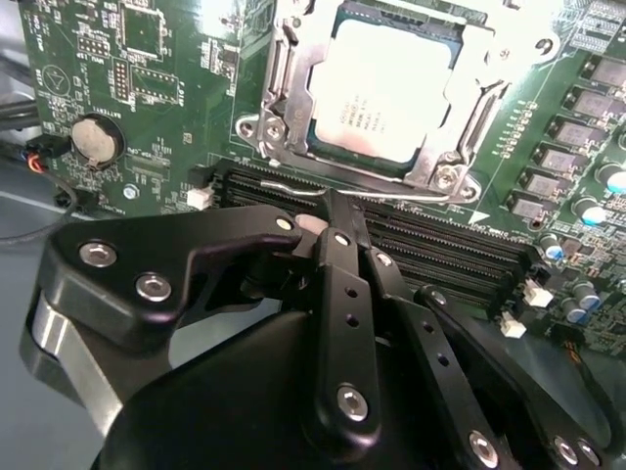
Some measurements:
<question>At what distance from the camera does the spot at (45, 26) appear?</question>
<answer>The distance from the camera to the spot at (45, 26) is 15.3 centimetres.</answer>
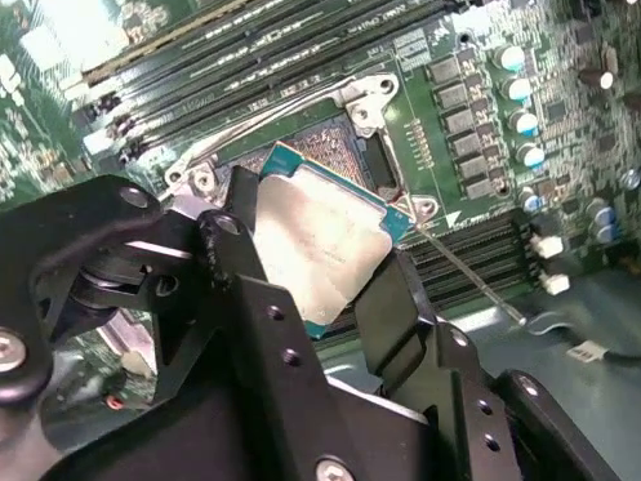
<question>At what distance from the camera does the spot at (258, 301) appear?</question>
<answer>The distance from the camera to the spot at (258, 301) is 8.7 centimetres.</answer>
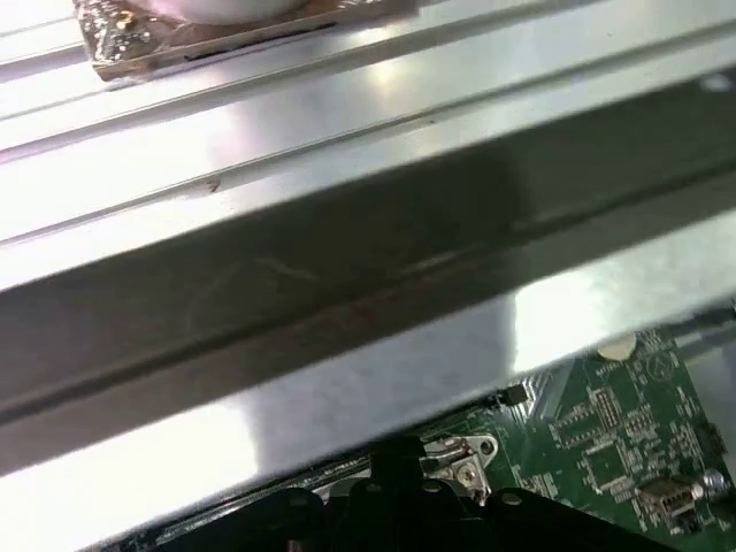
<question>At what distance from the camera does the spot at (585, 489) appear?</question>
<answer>The distance from the camera to the spot at (585, 489) is 18.7 centimetres.</answer>
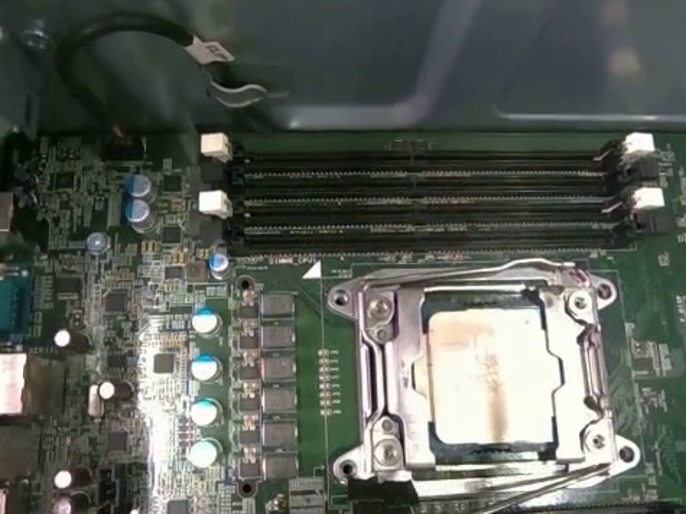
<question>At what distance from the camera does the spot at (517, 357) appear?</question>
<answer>The distance from the camera to the spot at (517, 357) is 18.9 centimetres.</answer>
